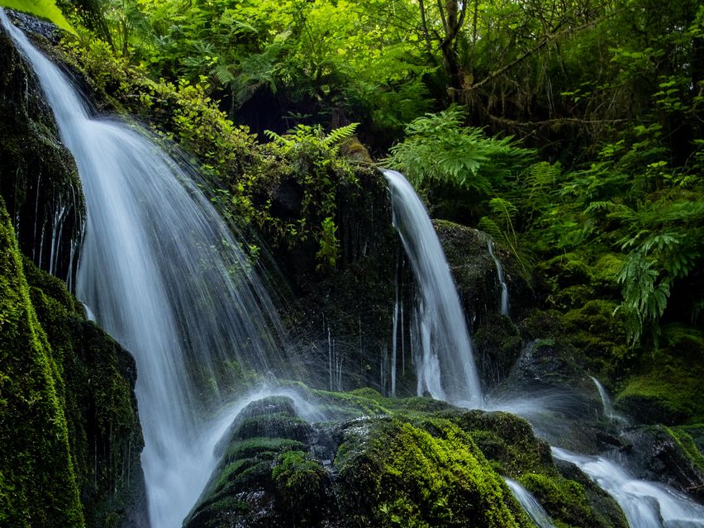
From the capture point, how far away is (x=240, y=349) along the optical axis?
19.5 feet

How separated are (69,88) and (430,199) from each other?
235 inches

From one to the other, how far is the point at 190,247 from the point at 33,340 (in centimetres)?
376

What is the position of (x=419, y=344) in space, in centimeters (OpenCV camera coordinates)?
(91, 109, 721)

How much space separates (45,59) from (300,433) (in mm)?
5463

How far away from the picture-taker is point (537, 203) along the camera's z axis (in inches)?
374

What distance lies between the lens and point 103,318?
4.79 metres

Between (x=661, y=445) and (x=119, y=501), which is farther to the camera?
(x=661, y=445)

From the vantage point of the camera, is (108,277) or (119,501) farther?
(108,277)

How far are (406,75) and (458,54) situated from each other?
167 centimetres

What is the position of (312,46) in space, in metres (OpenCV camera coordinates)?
(-0.72, -3.96, 9.58)

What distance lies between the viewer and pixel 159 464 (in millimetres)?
4208

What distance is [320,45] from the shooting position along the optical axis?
31.6 ft

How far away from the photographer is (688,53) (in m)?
8.25

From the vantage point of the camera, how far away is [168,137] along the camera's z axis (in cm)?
670

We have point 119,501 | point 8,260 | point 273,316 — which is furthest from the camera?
point 273,316

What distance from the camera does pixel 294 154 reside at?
7104 millimetres

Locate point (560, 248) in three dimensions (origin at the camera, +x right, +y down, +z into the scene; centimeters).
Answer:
(344, -26, 879)

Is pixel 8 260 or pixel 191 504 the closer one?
pixel 8 260

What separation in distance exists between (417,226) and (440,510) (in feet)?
17.5

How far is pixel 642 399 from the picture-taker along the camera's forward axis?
21.3 ft

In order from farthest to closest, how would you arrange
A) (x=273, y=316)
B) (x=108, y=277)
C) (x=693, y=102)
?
(x=693, y=102)
(x=273, y=316)
(x=108, y=277)

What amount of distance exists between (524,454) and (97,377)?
3161mm
